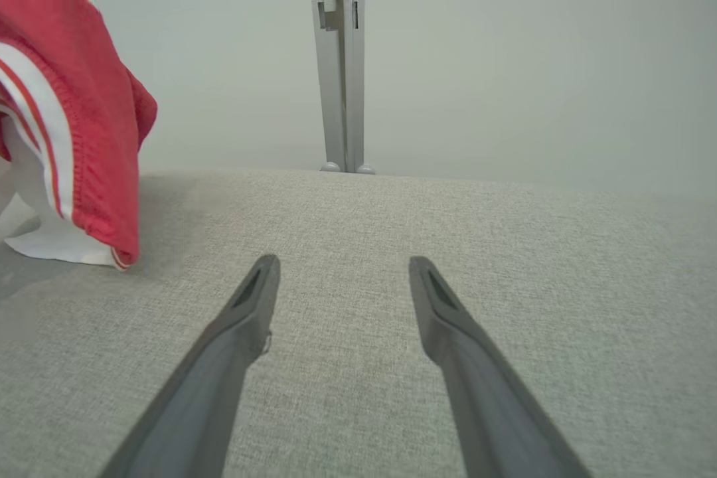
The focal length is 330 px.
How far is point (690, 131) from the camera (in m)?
0.48
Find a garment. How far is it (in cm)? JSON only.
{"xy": [87, 133], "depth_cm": 18.2}
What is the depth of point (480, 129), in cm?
54.7
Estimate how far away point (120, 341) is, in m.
0.18
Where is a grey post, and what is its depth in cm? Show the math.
Pixel: (339, 85)
Opposite edges: (319, 88), (364, 85)
Apparent size = √((364 − 319)² + (88 − 85)²) = 45 px
Real size ≈ 7.8 cm
Distance = focal length × real size ÷ apparent size = 330 × 7.8 ÷ 45 = 57.2 cm
